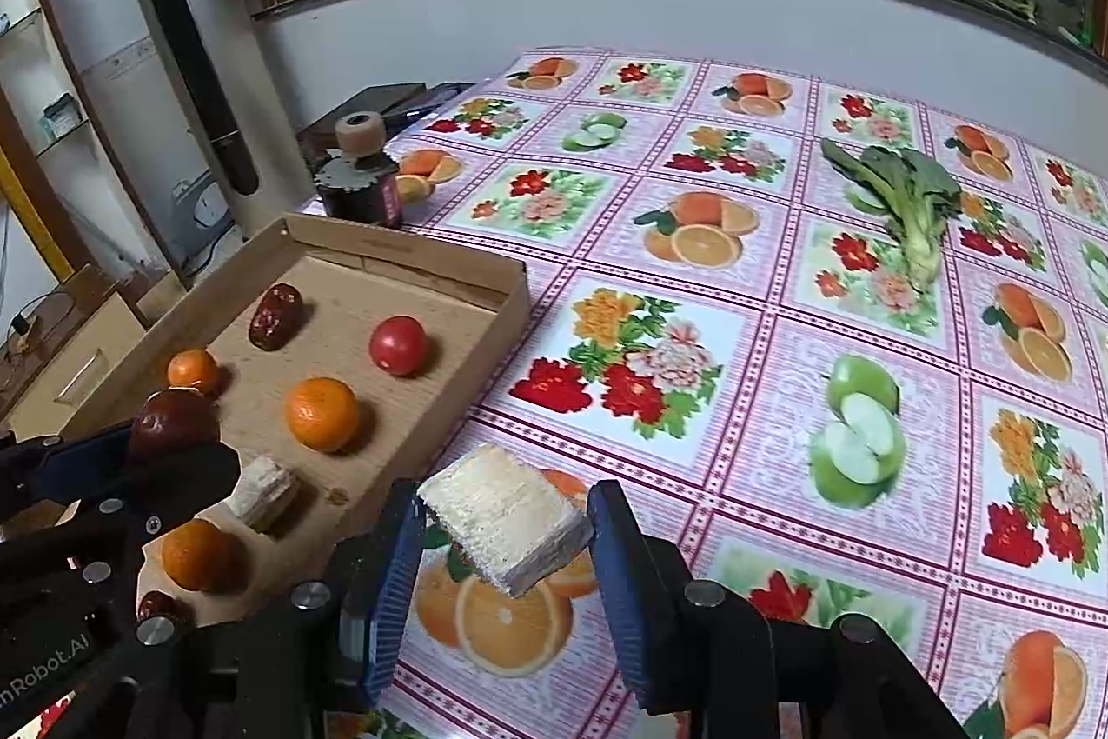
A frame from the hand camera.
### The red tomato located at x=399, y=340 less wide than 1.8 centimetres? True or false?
false

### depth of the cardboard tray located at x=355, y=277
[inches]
14

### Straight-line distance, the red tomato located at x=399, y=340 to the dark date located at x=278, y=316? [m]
0.09

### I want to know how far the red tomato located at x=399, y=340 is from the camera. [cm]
27

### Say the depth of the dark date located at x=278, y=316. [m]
0.30

